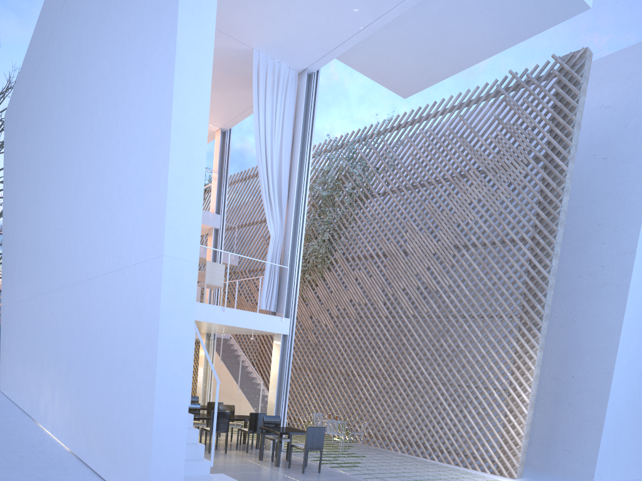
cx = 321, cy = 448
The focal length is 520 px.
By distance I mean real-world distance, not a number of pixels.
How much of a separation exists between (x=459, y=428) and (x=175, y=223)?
4.06 meters

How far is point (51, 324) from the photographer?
16.6 ft

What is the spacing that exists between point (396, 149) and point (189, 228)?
489cm

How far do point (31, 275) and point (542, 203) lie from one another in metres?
5.71

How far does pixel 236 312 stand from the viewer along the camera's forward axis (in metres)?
4.96

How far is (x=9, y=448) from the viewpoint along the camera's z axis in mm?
4226

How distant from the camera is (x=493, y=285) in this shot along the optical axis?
5.58 meters

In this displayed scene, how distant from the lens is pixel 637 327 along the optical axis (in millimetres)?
5709

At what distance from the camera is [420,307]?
6.20 metres

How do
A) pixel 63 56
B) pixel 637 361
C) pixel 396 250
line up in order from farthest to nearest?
pixel 396 250
pixel 637 361
pixel 63 56

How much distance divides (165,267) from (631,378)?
5.37 meters

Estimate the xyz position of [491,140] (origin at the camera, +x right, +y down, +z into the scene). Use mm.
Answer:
(1819, -3273, 5493)

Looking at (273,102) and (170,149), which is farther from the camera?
(273,102)

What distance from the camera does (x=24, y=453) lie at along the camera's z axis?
4099 mm

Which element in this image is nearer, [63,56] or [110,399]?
[110,399]

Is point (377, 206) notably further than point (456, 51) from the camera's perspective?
Yes

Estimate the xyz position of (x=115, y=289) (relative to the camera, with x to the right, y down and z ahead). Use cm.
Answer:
(-132, -102, 331)

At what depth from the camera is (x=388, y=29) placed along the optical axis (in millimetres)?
4586

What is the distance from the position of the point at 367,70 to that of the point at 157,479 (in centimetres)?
488

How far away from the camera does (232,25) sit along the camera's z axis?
4.43 metres

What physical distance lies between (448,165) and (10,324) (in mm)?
6381

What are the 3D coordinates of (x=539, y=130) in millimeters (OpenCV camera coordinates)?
(2194, -3187, 5179)

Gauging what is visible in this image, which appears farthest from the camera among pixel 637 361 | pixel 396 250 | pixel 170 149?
pixel 396 250
